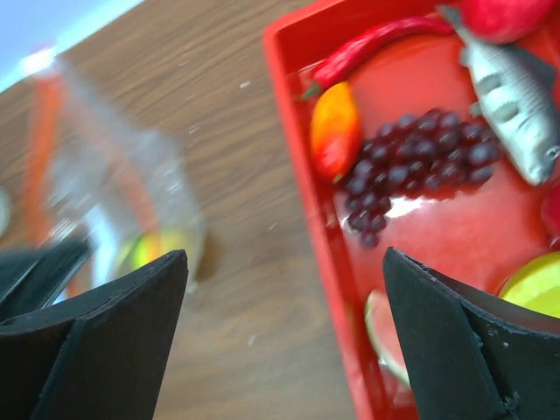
Input: Distance from the spot at pixel 503,182 to the spot at pixel 208,68, in mm? Return JSON.
Output: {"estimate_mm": 384}
Input: Estimate the camera's range to the spot at pixel 538,136. Give it in mm. Return JSON.
Output: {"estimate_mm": 298}
Input: What's the distance to the spot at pixel 347,205 from the camera position, in mm? Return JSON.
Output: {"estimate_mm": 367}
Input: How far into the scene is the spot at pixel 208,68, counting from the camera, in mm? Return JSON.
Output: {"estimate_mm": 466}
